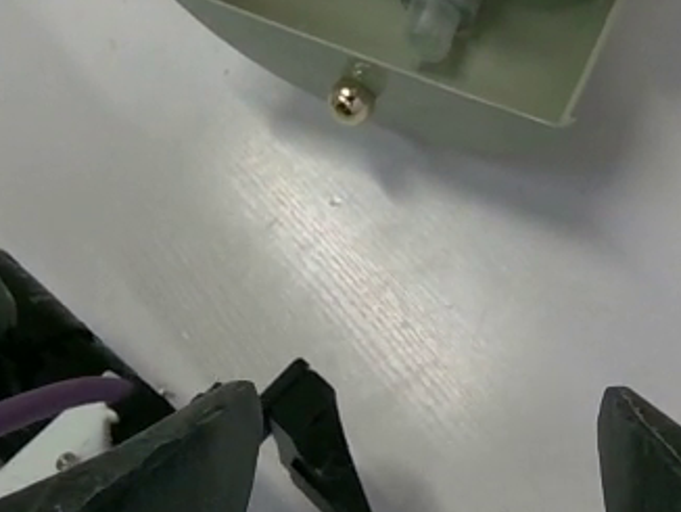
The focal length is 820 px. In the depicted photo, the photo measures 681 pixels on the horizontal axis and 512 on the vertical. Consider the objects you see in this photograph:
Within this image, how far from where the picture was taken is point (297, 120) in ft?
1.56

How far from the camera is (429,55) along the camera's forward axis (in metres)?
0.43

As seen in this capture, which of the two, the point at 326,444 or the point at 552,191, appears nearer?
the point at 326,444

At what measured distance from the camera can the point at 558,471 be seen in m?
0.38

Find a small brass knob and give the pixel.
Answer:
(351, 97)

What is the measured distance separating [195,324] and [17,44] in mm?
221

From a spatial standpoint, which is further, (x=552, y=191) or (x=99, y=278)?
(x=99, y=278)

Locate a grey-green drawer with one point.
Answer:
(481, 113)

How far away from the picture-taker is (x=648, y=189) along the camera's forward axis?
0.41 meters

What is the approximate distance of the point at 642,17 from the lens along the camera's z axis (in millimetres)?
445

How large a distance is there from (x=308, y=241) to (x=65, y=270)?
139 mm

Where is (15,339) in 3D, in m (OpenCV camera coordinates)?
(-0.106, 0.028, 0.286)

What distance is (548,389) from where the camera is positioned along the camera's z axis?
0.40 m

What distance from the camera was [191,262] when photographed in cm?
46.4

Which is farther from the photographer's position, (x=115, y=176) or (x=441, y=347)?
(x=115, y=176)

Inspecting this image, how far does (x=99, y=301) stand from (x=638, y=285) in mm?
289

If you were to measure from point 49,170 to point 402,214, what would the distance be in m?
0.21

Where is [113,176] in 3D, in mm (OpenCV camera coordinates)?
(-127, -45, 492)

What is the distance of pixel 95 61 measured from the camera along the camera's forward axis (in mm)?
521
